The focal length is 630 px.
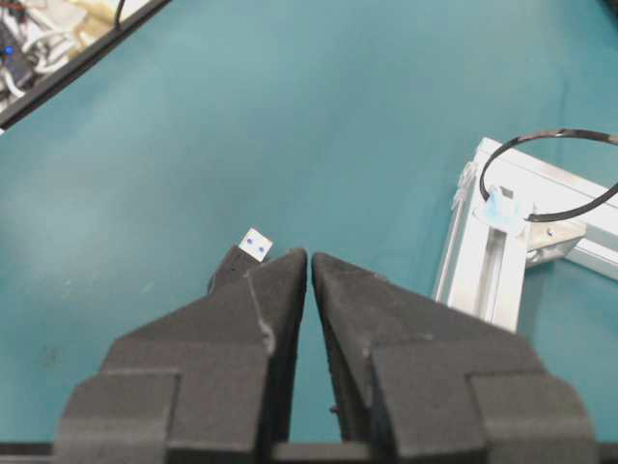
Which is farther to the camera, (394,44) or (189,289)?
(394,44)

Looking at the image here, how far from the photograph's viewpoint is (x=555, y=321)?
28.6 centimetres

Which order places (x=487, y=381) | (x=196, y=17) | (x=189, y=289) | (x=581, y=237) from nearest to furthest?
(x=487, y=381)
(x=189, y=289)
(x=581, y=237)
(x=196, y=17)

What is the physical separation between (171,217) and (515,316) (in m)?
0.148

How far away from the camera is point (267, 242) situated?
26.9 centimetres

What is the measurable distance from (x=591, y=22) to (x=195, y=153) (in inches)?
13.47

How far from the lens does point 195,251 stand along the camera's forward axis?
0.262 metres

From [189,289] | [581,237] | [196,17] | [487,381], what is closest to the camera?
[487,381]

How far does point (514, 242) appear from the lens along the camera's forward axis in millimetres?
272

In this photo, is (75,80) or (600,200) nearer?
(600,200)

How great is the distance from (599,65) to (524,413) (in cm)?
43.4

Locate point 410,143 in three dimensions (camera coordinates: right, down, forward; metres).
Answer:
(0.057, -0.052, 0.338)

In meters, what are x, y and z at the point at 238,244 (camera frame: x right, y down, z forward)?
(-0.029, 0.002, 0.270)

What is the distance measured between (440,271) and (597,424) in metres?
0.089

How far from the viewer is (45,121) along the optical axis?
285mm

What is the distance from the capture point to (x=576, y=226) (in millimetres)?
292

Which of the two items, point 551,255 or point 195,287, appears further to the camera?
point 551,255

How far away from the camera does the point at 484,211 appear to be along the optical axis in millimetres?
273

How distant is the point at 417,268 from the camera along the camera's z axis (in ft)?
0.939

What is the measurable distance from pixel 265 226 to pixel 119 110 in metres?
0.093

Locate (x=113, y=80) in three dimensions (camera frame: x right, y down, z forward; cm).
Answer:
(-9.5, -7.9, 31.1)

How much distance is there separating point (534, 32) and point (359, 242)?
25.3 cm

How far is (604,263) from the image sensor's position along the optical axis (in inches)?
11.88
